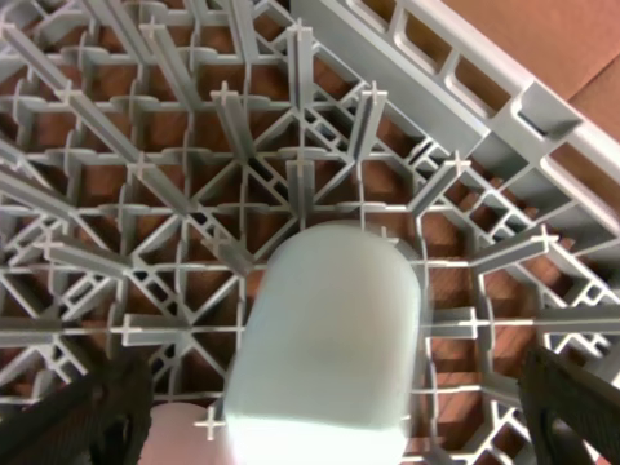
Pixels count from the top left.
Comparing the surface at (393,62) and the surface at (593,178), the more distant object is the surface at (393,62).
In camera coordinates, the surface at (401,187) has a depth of 11 inches.
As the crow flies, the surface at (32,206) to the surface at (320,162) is 7 inches.
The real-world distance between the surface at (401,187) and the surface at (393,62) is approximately 3 inches.
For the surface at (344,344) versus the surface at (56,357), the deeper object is the surface at (56,357).
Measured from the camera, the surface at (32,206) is 9 inches away.
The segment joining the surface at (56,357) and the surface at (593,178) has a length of 12 inches.
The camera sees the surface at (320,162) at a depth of 11 inches.
